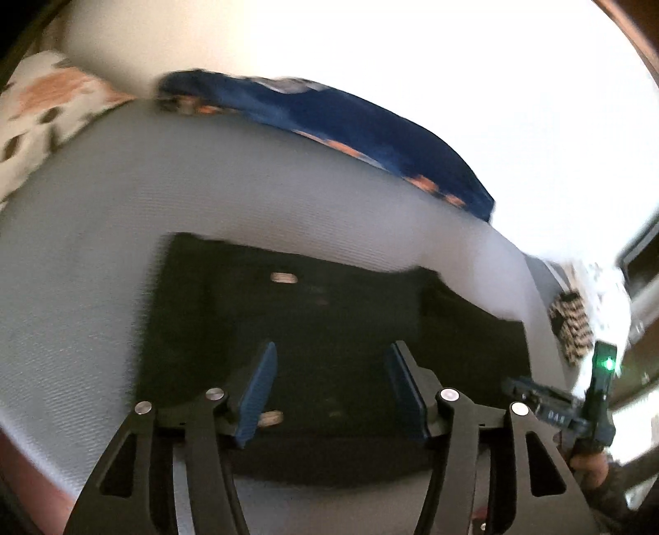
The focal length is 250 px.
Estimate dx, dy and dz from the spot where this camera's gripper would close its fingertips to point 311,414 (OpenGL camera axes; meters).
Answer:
(-0.014, -0.074, -0.052)

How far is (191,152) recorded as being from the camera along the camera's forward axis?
304 millimetres

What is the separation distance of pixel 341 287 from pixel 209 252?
136 millimetres

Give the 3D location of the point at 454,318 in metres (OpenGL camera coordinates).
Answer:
(0.175, -0.056, -0.320)

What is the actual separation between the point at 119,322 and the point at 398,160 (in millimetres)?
514

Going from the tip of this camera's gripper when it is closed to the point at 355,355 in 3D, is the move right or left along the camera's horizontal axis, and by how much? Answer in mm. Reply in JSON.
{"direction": "right", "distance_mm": 25}

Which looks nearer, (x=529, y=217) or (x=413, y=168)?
(x=413, y=168)

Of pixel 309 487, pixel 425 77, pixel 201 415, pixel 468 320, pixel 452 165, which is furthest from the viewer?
pixel 452 165

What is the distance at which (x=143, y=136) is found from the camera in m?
0.282

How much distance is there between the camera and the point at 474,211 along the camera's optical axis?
56.6cm

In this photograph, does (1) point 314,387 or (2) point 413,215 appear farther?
(2) point 413,215

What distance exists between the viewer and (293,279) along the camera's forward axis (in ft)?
0.791

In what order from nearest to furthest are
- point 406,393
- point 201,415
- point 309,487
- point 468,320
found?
point 201,415 → point 406,393 → point 309,487 → point 468,320

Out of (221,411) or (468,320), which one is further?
(468,320)

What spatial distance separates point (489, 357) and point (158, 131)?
637mm

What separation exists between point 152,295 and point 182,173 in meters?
0.182

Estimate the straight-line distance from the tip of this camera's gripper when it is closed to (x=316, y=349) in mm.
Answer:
90

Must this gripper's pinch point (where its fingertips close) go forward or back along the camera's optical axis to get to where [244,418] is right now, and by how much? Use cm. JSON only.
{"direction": "back", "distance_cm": 6.0}

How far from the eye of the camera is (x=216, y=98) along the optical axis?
352 millimetres

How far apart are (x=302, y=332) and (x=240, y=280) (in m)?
0.072

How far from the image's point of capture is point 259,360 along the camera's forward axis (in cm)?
9.8

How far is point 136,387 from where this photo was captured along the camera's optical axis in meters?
0.142

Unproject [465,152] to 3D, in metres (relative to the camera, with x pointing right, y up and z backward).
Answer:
(0.335, 0.310, -0.506)

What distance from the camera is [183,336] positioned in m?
0.173

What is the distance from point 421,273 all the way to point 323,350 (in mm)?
185

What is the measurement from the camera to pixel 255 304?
0.209m

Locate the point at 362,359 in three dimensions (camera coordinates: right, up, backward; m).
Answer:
(0.031, -0.076, -0.228)
